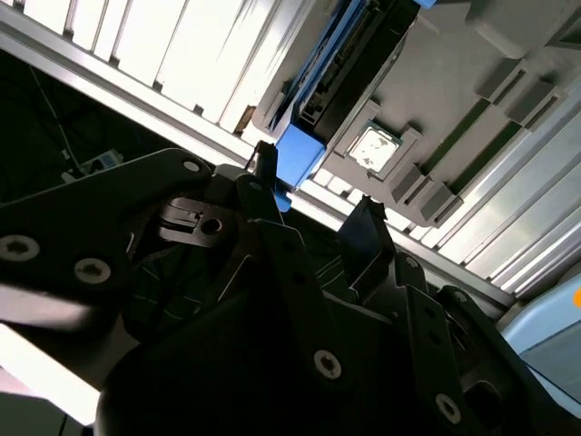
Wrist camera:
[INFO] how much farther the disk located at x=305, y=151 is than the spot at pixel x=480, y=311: 0.056 metres
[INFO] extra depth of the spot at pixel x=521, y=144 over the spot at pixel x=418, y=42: 0.045 metres
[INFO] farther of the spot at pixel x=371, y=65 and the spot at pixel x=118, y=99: the spot at pixel x=118, y=99
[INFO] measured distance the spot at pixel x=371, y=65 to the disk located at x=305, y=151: 0.047 metres
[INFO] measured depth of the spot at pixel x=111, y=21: 0.288 metres
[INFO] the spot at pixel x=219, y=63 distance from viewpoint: 0.301 metres
